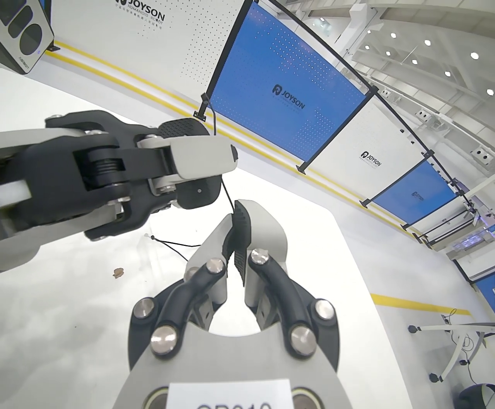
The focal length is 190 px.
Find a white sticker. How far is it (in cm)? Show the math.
Position in the image: (256, 394)
Edge pixels: (168, 394), (291, 394)
Apparent size = 291 - 168 = 123 px
Real size ≈ 3.4 cm
Depth = focal length · real size / apparent size = 190 · 3.4 / 123 = 5.3 cm
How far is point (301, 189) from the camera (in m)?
2.194
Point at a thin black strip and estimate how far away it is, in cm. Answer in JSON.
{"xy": [368, 95], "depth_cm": 185.7}
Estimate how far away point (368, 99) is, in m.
1.875
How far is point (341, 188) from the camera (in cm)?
275.2
